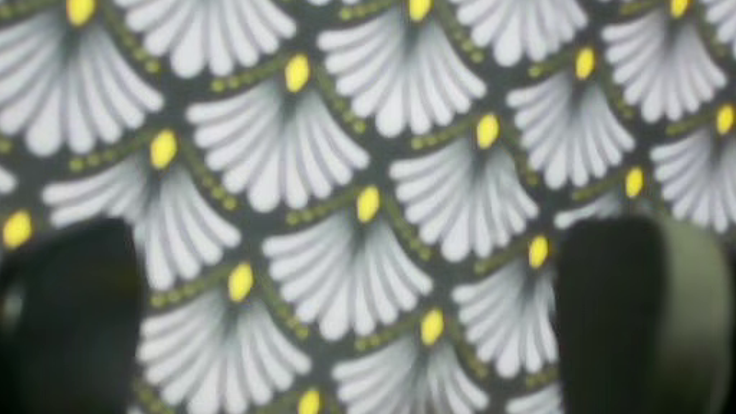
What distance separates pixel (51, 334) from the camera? 8.0 centimetres
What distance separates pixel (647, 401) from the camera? 7.8 centimetres
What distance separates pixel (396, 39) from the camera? 15.2 centimetres
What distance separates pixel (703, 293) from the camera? 7.7 centimetres
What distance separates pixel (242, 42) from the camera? 14.3 centimetres
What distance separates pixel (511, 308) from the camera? 15.5 centimetres
